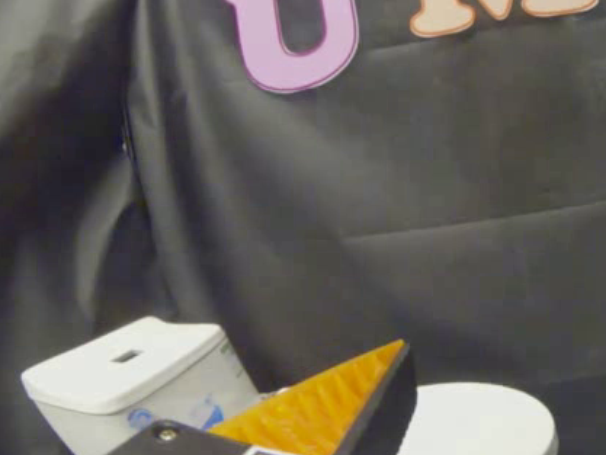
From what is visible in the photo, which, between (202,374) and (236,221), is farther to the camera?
(236,221)

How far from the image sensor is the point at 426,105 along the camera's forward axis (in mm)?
823

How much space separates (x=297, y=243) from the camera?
97.2 cm

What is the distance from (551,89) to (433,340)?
600mm

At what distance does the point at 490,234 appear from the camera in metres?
0.82

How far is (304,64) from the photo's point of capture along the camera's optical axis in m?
0.91

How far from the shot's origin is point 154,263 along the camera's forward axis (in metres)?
0.98

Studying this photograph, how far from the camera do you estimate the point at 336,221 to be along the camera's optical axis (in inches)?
36.71

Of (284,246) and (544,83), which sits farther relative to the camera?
(284,246)

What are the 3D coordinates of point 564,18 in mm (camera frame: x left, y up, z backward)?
(-443, 442, -688)

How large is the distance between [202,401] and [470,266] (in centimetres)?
55.3

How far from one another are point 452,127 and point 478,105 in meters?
0.07

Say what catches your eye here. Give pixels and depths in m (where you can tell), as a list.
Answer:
- black cloth wall (497, 207): 0.804 m
- white cistern (128, 374)

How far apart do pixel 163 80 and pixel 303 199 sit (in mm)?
446

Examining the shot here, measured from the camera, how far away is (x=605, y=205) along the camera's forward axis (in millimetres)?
717

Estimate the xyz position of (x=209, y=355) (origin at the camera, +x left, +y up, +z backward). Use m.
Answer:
(0.170, -0.230, -0.747)

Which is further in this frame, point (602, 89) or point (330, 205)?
point (330, 205)

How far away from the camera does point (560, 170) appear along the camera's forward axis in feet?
2.45
